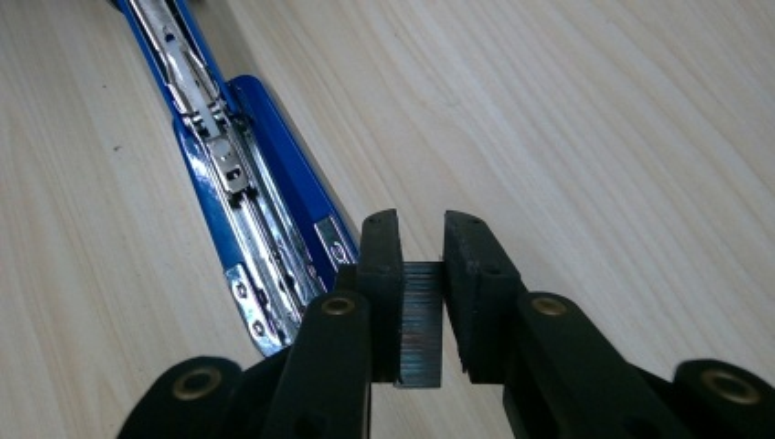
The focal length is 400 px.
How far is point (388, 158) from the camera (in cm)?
18.8
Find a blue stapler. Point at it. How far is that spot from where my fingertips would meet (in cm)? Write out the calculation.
Where the fingertips would meet: pixel (418, 242), depth ≈ 11.2 cm
Blue stapler: pixel (284, 242), depth ≈ 16.8 cm
Forward = object depth - fingertip depth = 16.8 - 11.2 = 5.6 cm
Right of the fingertips ≈ -5.2 cm
Down from the fingertips ≈ 0.3 cm
Distance = √(forward² + right² + down²) = √(5.6² + (-5.2)² + 0.3²) = 7.6 cm
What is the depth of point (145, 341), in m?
0.182
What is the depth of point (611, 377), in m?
0.054
